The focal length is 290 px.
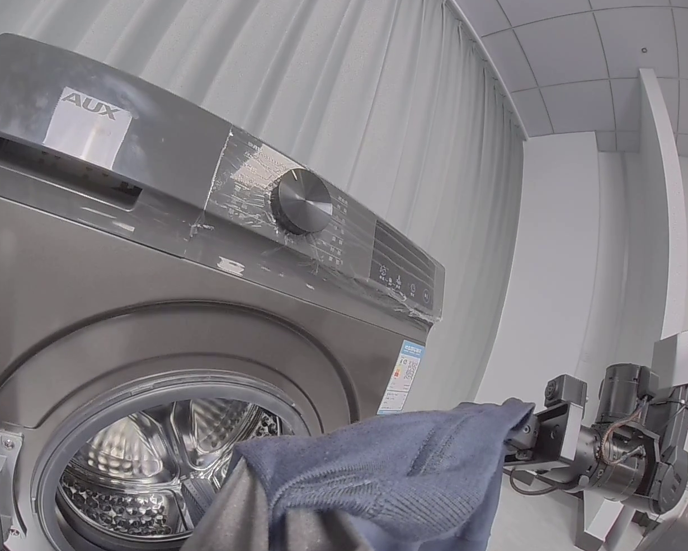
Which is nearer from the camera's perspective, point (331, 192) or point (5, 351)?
point (5, 351)

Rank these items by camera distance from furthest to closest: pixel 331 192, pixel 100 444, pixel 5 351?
1. pixel 100 444
2. pixel 331 192
3. pixel 5 351

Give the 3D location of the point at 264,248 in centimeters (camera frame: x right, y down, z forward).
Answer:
(-6.7, -2.3, 24.1)

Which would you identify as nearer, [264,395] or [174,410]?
[264,395]

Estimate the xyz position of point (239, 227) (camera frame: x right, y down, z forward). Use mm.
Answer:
(-82, -39, 220)

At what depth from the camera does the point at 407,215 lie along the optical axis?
129.2 cm

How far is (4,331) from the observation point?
0.109 metres

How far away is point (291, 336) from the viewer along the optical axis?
0.935 ft

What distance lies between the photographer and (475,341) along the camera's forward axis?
2.040 meters

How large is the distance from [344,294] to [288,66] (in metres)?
0.914

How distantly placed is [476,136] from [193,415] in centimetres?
215.1

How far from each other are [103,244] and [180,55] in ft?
2.602

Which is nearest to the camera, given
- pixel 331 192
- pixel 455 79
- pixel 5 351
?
pixel 5 351

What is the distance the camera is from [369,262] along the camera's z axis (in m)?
0.330

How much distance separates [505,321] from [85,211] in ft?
8.890

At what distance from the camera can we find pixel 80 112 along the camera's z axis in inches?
5.14

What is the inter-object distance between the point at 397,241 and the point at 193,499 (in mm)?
589

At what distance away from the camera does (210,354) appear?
232 millimetres

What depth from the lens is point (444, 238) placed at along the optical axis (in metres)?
1.548

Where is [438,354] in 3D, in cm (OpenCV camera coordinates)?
(55.6, 44.2, 166.2)

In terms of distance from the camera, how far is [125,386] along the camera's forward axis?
0.178 metres

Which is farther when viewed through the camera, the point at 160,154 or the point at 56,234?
the point at 160,154

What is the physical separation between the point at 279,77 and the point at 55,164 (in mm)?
906
